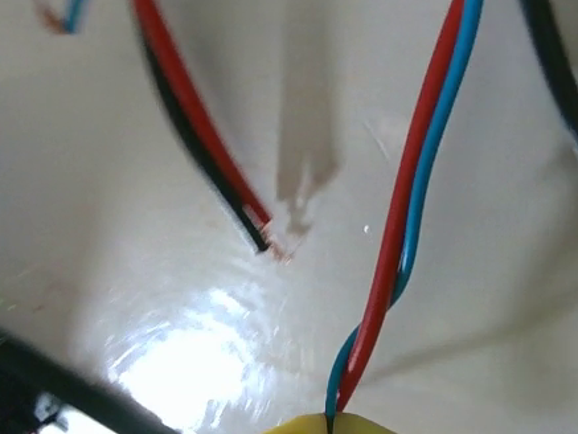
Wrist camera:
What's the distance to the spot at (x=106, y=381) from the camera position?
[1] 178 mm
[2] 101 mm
1
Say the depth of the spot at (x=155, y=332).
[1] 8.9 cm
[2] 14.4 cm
2
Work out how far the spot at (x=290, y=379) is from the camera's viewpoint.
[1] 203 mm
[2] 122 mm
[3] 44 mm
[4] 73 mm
2
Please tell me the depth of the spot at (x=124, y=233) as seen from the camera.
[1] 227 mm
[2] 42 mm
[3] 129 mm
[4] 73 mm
3
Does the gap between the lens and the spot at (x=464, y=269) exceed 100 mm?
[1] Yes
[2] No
2
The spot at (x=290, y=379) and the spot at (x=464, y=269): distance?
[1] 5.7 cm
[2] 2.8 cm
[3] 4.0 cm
1
